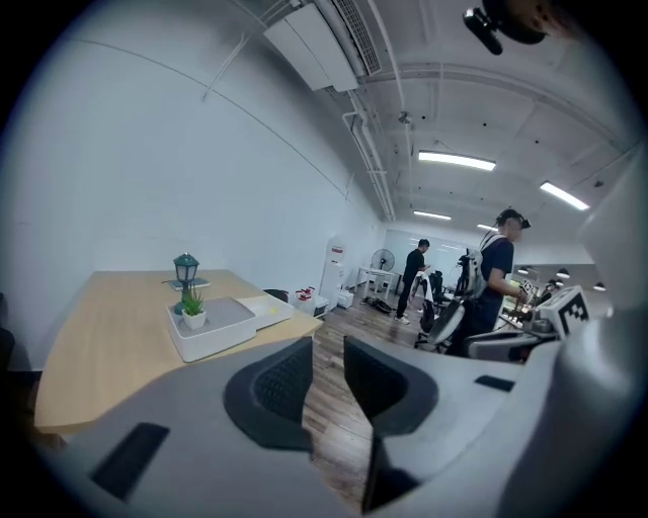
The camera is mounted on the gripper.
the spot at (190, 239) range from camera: 2.9 feet.
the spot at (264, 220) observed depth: 4.8 feet.
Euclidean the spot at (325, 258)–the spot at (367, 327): 4.5 feet.
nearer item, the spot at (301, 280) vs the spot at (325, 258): The spot at (301, 280).
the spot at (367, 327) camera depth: 7.6 feet.
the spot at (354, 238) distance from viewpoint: 12.4 feet.
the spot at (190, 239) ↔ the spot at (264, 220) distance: 2.4 feet.
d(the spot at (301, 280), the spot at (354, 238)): 6.9 feet.
